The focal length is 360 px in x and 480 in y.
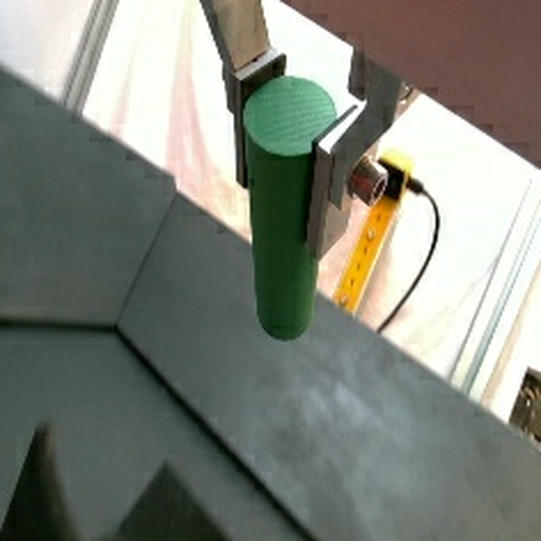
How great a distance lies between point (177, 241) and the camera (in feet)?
1.726

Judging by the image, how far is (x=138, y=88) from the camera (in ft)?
2.587

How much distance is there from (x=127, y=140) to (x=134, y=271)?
394mm

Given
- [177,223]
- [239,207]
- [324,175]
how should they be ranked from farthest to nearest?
[239,207] > [177,223] > [324,175]

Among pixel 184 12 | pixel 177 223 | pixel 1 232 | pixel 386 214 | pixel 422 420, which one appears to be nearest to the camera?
pixel 1 232

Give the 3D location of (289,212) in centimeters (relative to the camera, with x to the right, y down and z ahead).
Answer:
(0.7, -1.5, 12.7)

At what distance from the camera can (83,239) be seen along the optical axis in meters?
0.418

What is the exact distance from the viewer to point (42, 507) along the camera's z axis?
0.137 meters

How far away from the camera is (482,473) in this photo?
1.144ft

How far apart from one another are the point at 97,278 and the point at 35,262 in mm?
75

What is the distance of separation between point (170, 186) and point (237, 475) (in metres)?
0.375

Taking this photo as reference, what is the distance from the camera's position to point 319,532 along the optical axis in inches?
12.33

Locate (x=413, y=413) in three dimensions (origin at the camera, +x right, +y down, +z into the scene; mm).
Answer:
(153, 115, 382)

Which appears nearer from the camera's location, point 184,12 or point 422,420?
point 422,420

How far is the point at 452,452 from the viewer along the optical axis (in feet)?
1.177

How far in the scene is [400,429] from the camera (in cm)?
37.1

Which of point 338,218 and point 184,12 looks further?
point 184,12

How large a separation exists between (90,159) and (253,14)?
39.8 cm

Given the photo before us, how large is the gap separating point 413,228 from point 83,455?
0.474 metres

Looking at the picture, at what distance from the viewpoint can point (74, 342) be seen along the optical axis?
376 mm

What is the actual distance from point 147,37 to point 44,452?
2.663ft

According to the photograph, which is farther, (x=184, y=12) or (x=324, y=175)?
(x=184, y=12)

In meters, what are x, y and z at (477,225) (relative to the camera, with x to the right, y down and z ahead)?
(0.289, -0.047, 0.501)
